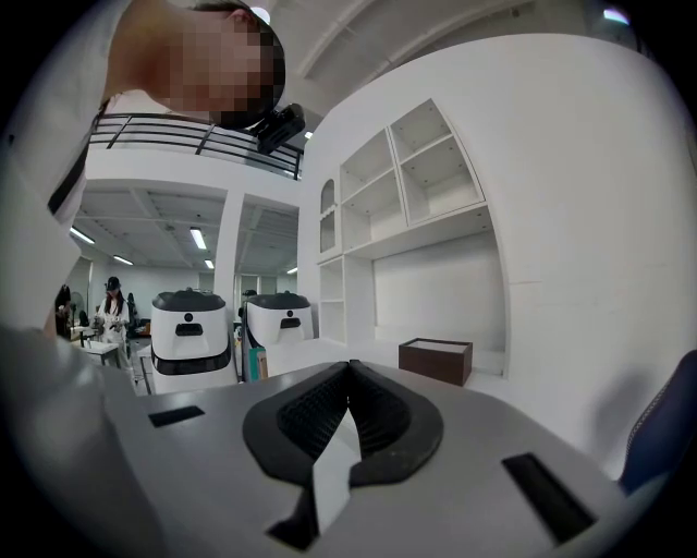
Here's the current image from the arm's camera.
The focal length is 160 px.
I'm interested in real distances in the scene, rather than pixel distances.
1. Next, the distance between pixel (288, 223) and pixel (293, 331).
I'd say 243.9 centimeters.
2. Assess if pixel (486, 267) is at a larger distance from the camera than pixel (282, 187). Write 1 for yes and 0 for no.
0
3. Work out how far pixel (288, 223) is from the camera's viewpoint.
Estimated at 298.0 centimeters.
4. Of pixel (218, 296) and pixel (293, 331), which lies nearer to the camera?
Going with pixel (218, 296).
